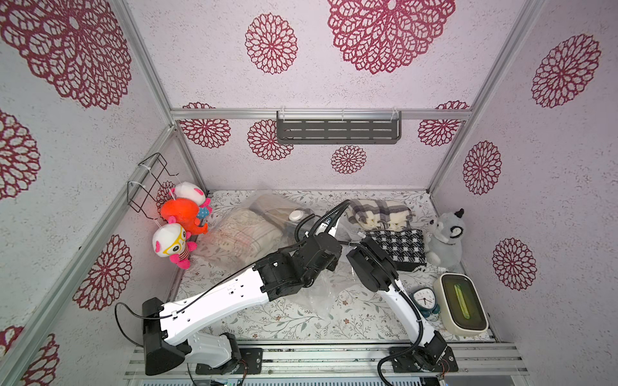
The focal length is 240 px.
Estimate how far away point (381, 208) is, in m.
1.08
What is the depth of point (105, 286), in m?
0.67
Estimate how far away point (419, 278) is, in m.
0.94
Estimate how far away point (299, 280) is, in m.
0.48
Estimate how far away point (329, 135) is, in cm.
95.0
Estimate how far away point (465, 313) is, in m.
0.79
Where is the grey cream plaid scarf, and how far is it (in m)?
(387, 215), 1.067 m
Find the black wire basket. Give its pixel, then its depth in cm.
(150, 176), 80.6 cm
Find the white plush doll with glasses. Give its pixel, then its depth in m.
(169, 240), 0.811 m
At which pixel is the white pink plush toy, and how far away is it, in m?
(184, 190), 0.961 m
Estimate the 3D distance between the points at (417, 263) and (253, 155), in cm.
84.0
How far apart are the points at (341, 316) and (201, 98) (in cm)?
95.7
